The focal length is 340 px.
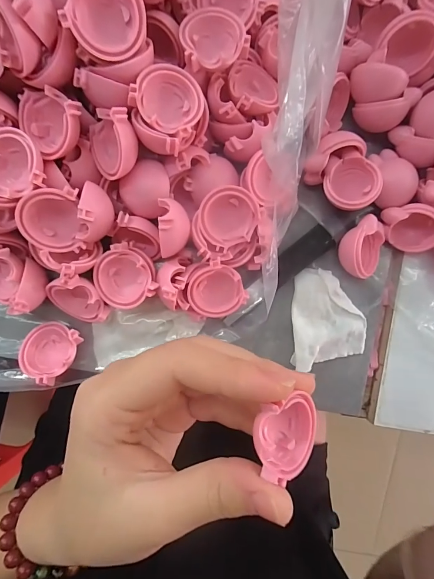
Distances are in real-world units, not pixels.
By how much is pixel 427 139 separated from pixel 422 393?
0.488ft

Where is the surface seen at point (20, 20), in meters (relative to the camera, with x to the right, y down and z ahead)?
(-0.072, -0.099, 0.124)

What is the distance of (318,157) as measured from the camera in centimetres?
18.0

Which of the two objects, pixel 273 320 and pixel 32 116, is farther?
pixel 273 320

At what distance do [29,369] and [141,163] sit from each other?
0.119 meters

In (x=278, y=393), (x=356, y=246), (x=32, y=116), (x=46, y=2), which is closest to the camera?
(x=278, y=393)

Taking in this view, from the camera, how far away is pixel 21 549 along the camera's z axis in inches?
6.63

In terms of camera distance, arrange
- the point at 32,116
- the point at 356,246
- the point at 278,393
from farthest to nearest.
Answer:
the point at 356,246
the point at 32,116
the point at 278,393

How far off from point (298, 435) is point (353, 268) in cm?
9.7

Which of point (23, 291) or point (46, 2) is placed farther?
point (23, 291)

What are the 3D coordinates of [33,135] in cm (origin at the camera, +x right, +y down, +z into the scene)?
(-8.4, -7.1, 15.5)

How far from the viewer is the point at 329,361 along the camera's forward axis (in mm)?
205

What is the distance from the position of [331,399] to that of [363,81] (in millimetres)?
180

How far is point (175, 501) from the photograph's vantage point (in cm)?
12.2

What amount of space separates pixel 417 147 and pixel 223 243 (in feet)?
0.398

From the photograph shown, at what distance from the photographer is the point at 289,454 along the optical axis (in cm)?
12.5

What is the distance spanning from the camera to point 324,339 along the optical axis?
197mm

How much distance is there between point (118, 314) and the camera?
18.5 centimetres

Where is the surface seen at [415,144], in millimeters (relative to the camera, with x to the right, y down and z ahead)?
(109, -80, 186)

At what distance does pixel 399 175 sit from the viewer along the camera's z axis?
188 millimetres

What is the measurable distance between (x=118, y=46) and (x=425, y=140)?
0.160 meters

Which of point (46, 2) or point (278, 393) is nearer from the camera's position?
point (278, 393)

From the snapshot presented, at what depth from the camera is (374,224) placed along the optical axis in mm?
185
